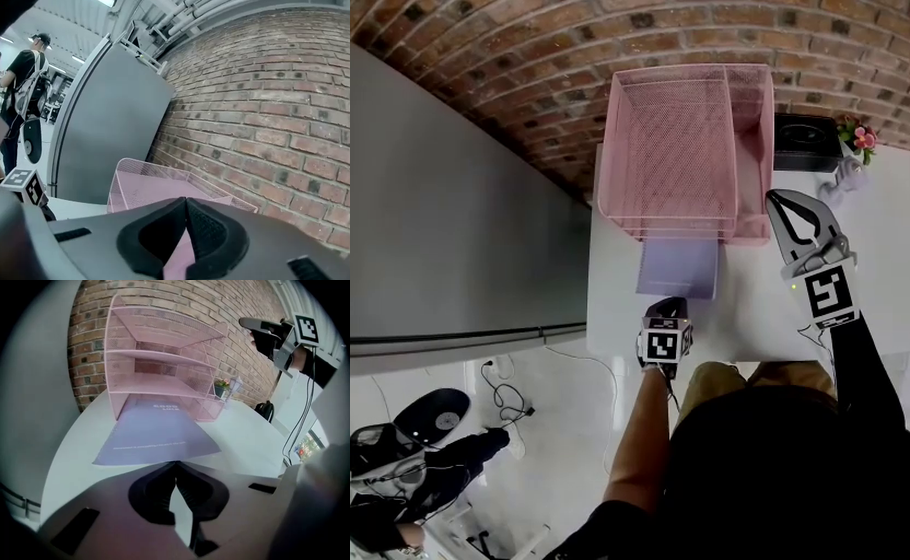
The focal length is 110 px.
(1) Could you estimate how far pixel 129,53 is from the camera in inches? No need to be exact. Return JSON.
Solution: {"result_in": 19}
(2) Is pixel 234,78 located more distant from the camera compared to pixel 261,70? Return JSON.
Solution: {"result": true}
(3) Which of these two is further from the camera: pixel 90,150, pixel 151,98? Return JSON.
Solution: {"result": "pixel 151,98"}
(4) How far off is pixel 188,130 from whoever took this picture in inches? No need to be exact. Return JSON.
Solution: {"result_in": 23}
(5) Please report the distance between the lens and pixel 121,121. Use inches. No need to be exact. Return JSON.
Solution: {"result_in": 22}
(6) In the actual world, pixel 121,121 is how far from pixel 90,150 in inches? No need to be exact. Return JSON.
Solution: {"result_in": 9}
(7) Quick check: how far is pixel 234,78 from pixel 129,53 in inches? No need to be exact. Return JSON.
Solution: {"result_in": 23}
